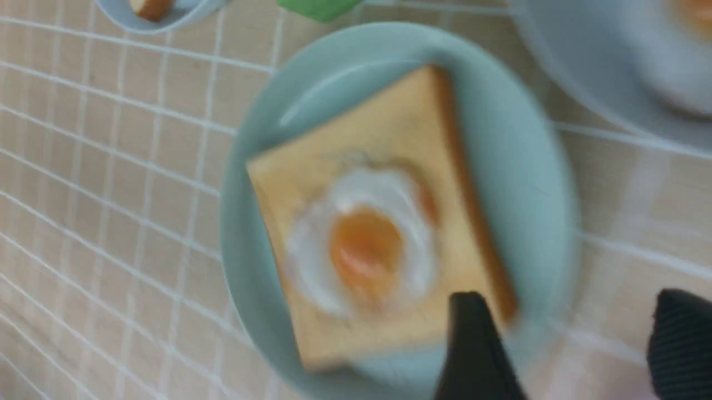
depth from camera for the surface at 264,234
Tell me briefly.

Maybe 279 mm.

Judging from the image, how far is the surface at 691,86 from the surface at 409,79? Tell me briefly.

About 95 mm.

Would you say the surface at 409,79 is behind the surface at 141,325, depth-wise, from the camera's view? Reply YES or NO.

NO

